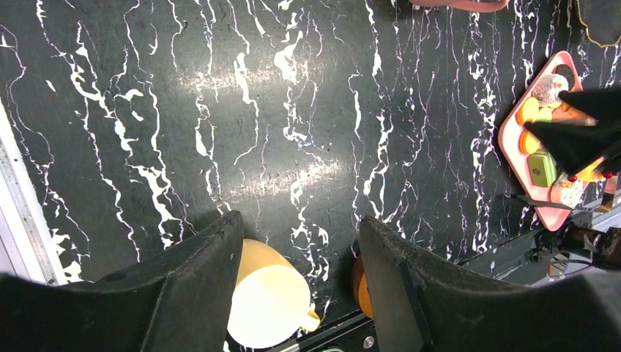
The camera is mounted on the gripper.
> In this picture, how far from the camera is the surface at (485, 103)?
50.5 centimeters
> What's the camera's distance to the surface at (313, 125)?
38.3 centimeters
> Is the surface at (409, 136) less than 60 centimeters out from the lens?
yes
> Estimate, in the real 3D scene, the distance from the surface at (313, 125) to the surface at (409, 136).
15.4 centimeters
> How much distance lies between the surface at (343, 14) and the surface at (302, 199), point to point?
22.7 centimeters
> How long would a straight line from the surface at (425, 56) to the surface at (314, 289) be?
35.5 centimeters
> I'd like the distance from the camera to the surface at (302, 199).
39.7 centimeters
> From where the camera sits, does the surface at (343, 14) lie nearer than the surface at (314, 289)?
yes
